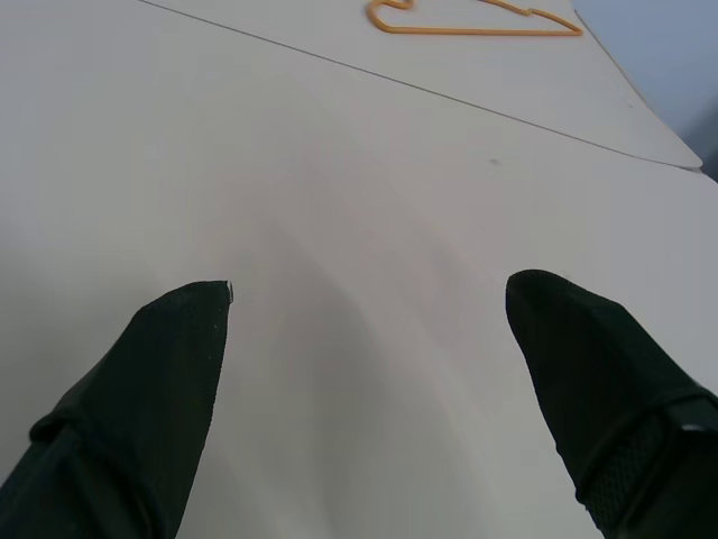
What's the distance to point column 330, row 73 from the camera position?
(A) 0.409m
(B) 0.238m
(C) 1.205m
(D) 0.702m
(B)
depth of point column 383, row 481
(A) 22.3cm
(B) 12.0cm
(B)
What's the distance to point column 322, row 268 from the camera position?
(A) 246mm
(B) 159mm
(B)
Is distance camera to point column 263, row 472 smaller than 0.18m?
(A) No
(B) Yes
(B)
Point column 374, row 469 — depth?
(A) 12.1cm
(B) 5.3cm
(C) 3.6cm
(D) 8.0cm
(A)
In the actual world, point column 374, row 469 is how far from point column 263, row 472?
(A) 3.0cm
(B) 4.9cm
(A)
